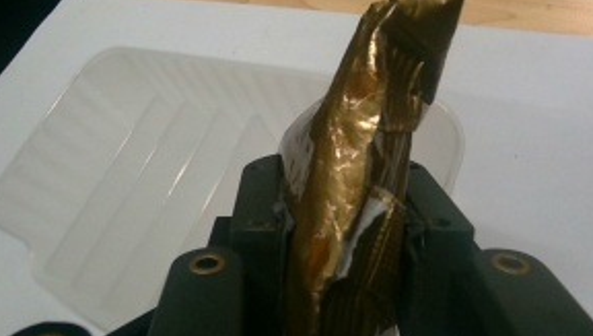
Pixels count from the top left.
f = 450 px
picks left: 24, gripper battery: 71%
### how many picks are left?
There are 24 picks left.

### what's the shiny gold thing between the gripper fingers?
It's a crinkled foil packet.

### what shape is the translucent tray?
It's roughly rectangular with rounded corners.

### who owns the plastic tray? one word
Unknown

### If I'm looking through this camera, how far away is pixel x=83, y=132? Tell me briefly.
11.2 inches, roughly.

### Find the distance between the packet located at x=361, y=176 and pixel x=283, y=196. Tell me briefly.
About 0.7 inches.

### From where this photo was taken, how far away is pixel x=528, y=279? Tell me briefly.
Roughly 2.7 inches from the viewpoint.

### camera to pixel x=9, y=229 longer than camera to the packet located at x=361, y=176? Return a boolean.
true

